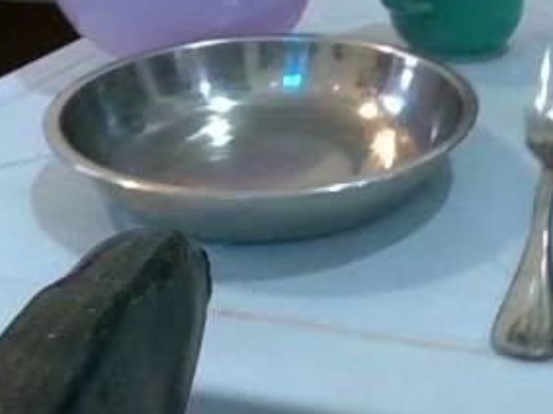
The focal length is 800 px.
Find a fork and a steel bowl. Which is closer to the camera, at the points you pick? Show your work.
Fork: at (524, 329), depth ≈ 22.5 cm
Steel bowl: at (286, 137), depth ≈ 33.0 cm
Comparison: 22.5 < 33.0
Closer to the camera: fork
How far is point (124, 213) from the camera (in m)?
0.28
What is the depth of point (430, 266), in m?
0.26
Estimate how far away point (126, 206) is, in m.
0.26
